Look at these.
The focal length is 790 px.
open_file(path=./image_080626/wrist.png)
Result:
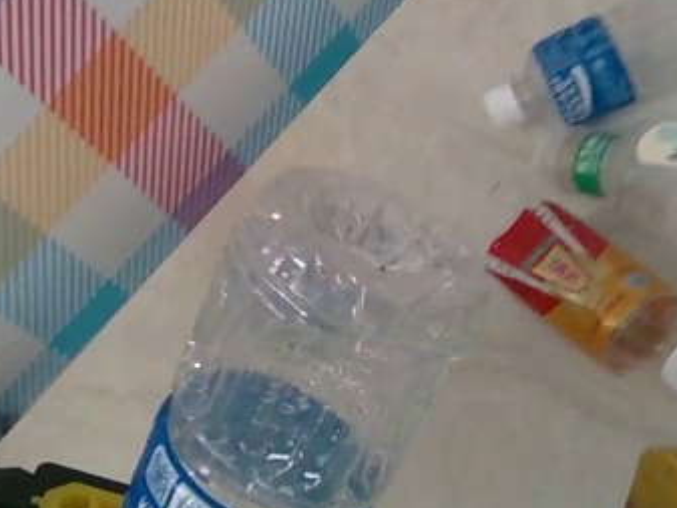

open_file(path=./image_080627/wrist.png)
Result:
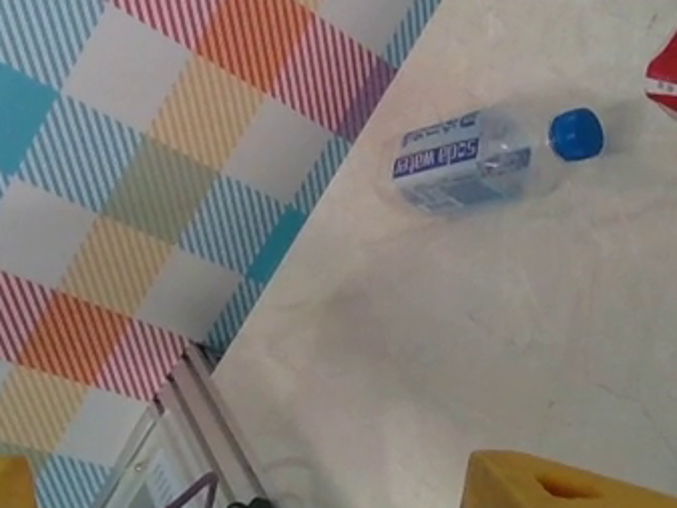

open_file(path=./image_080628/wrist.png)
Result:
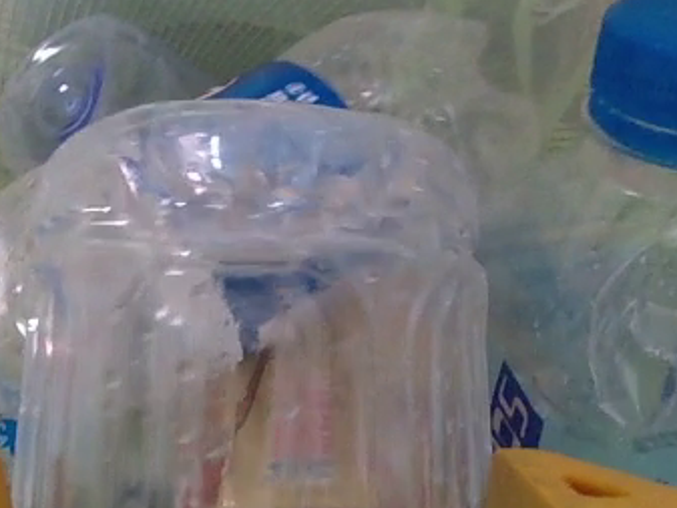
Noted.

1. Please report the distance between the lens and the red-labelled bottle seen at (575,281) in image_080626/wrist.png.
44.8 centimetres
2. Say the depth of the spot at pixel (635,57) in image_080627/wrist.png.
54.2 centimetres
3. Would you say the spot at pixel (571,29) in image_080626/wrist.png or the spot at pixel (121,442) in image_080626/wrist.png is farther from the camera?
the spot at pixel (121,442) in image_080626/wrist.png
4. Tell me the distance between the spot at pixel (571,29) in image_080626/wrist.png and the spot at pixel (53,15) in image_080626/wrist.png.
39.1 centimetres
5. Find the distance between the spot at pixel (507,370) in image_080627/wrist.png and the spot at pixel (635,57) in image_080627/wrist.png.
22.4 centimetres
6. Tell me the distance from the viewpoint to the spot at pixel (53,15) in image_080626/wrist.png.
60.3 centimetres
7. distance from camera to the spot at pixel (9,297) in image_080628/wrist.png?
13.8 centimetres
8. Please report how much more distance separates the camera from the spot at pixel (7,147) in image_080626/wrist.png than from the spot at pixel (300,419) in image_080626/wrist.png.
44.3 centimetres
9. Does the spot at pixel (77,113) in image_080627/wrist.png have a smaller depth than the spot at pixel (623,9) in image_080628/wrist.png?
no
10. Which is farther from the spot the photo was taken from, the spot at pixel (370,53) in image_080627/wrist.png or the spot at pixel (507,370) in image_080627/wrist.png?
the spot at pixel (370,53) in image_080627/wrist.png
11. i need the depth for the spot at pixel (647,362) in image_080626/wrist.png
46.6 centimetres
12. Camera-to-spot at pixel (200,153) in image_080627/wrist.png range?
73.6 centimetres
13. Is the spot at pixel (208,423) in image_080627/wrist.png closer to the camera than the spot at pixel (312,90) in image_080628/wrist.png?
no
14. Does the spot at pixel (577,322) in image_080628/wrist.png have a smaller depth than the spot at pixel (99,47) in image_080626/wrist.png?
yes
